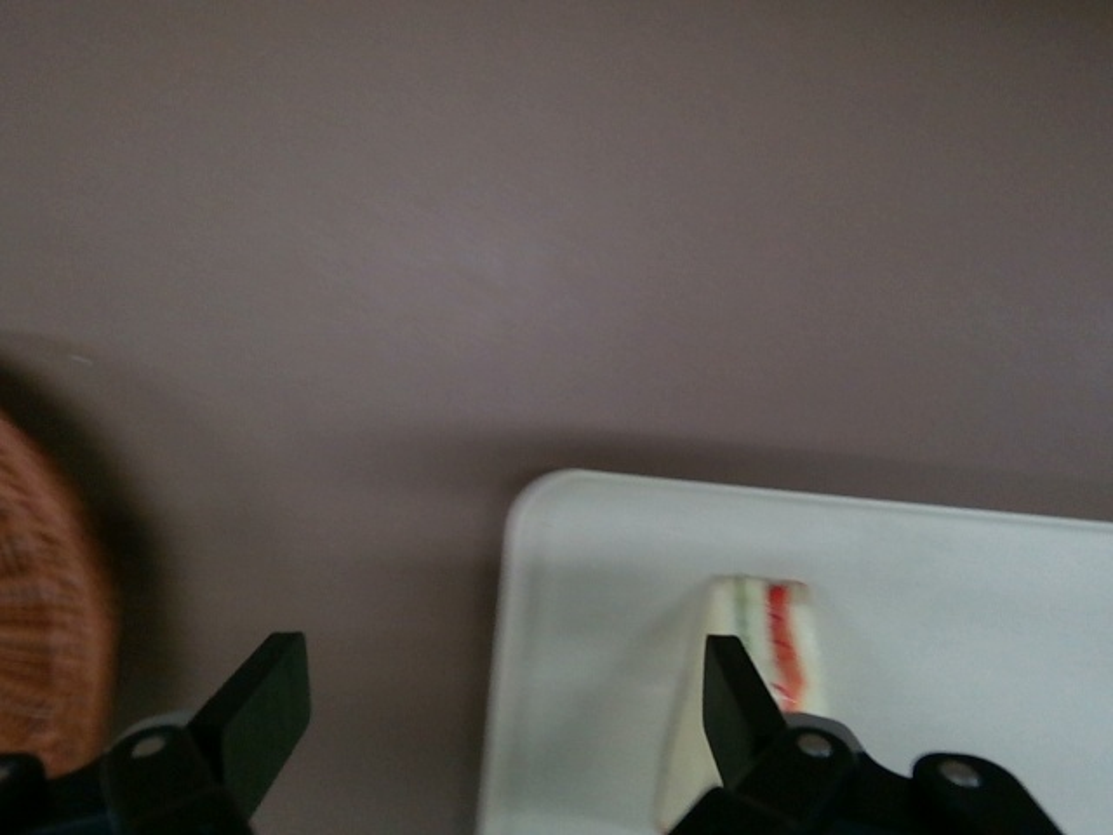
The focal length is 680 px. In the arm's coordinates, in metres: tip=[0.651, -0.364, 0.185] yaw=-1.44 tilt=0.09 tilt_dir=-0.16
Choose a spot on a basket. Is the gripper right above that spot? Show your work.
Basket: at (79, 621)
Where the gripper would land: (525, 504)
Gap right in the image ≈ -0.188 m
Gap up in the image ≈ -0.037 m
Image right, in the arm's axes = (cos(yaw), sin(yaw)) = (cos(-1.44), sin(-1.44)) = (0.130, -0.991)
Image up, in the arm's axes = (-sin(yaw), cos(yaw)) = (0.991, 0.130)
Move = gap right * image right + gap up * image up = -0.188 * (0.130, -0.991) + (-0.037) * (0.991, 0.130) = (-0.061, 0.181) m
New position = tip + move = (0.651, -0.364) + (-0.061, 0.181) = (0.590, -0.183) m
Length of the move = sqrt((-0.061)^2 + 0.181^2) = 0.191 m
Lined up (within 0.02 m)? 0.191 >= 0.02, so no
